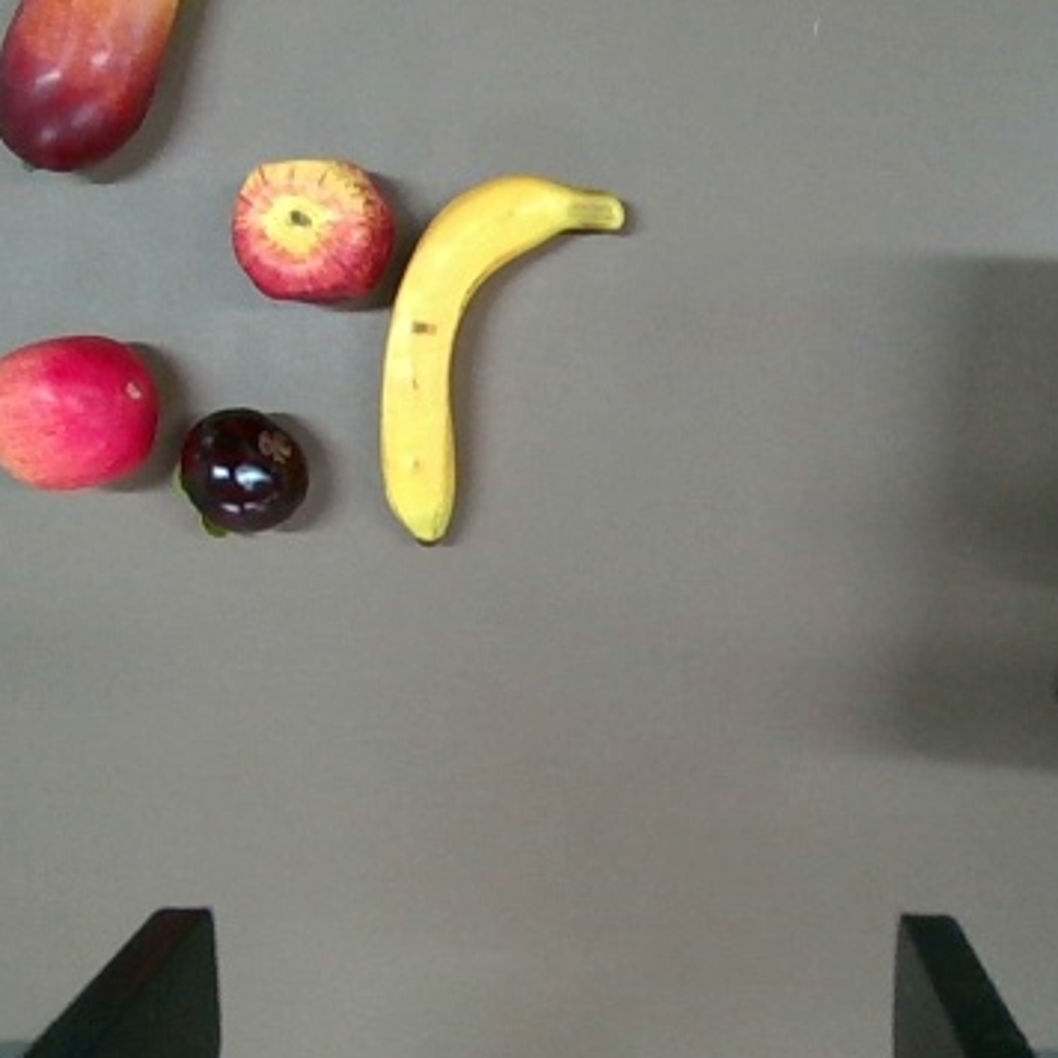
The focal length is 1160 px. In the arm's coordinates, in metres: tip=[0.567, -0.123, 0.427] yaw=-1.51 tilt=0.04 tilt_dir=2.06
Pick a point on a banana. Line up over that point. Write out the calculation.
Banana: at (435, 346)
Spot straight below the gripper: (639, 571)
Error right in the picture: about -0.093 m
Error up in the picture: about 0.115 m
Picture right, in the arm's axes = (cos(yaw), sin(yaw)) = (cos(-1.51), sin(-1.51)) = (0.061, -0.998)
Picture up, in the arm's axes = (-sin(yaw), cos(yaw)) = (0.998, 0.061)
Move = error right * picture right + error up * picture up = -0.093 * (0.061, -0.998) + 0.115 * (0.998, 0.061) = (0.109, 0.100) m
Target = tip + move = (0.567, -0.123) + (0.109, 0.100) = (0.676, -0.023) m
Distance to move = sqrt(0.109^2 + 0.100^2) = 0.148 m
Lined up before moving (within 0.02 m)? 0.148 >= 0.02, so no
